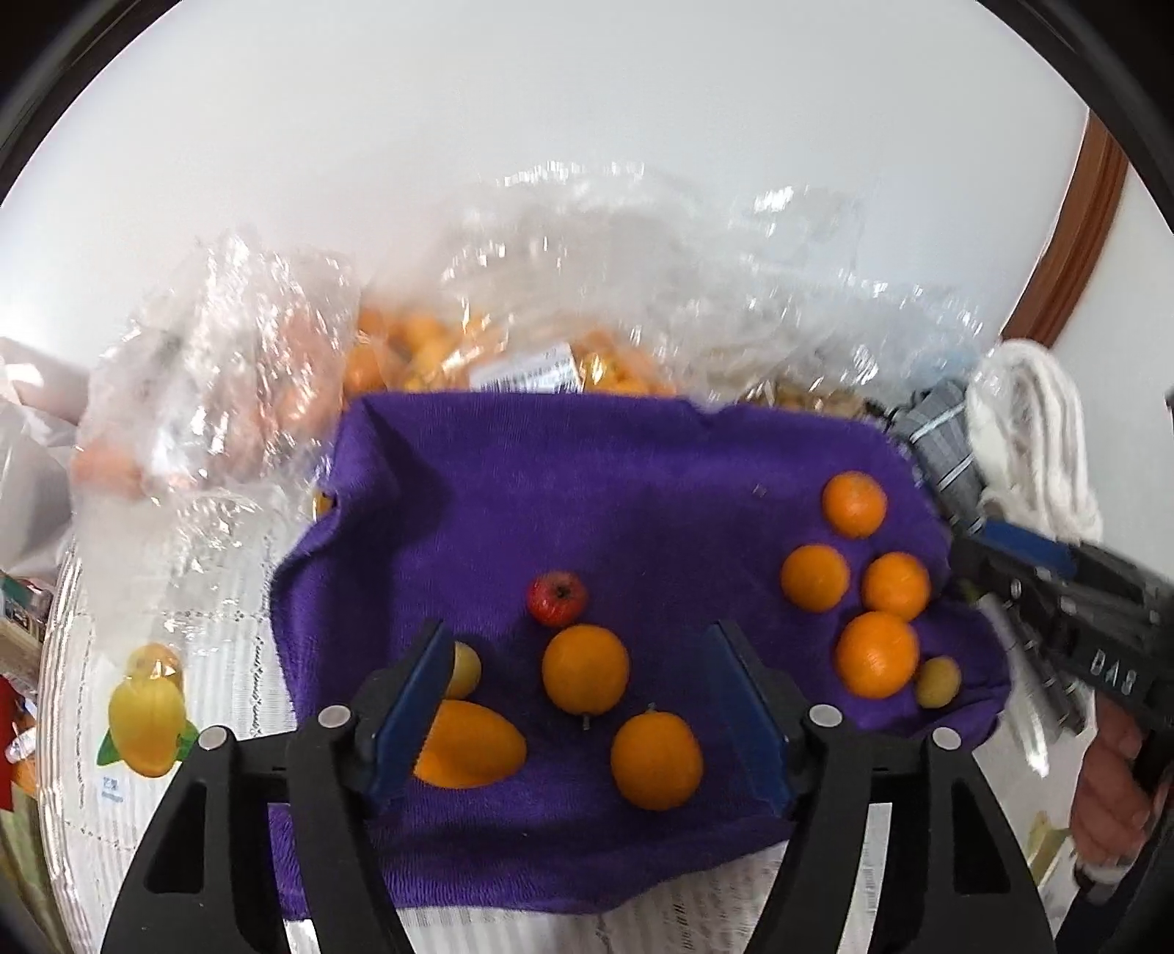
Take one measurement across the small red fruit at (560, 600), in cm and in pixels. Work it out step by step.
True size ~ 2.3 cm
Edge pixels: (527, 600), (587, 600)
Size in the image = 587 - 527 = 60 px
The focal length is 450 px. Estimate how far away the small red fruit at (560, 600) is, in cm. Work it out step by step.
Distance = focal length * true size / size in the image = 450 * 2.3 / 60 = 17.2 cm
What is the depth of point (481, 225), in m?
0.215
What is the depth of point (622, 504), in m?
0.225
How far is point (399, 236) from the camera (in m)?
0.224
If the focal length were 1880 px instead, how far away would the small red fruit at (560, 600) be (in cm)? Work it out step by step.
Distance = focal length * true size / size in the image = 1880 * 2.3 / 60 = 72.1 cm
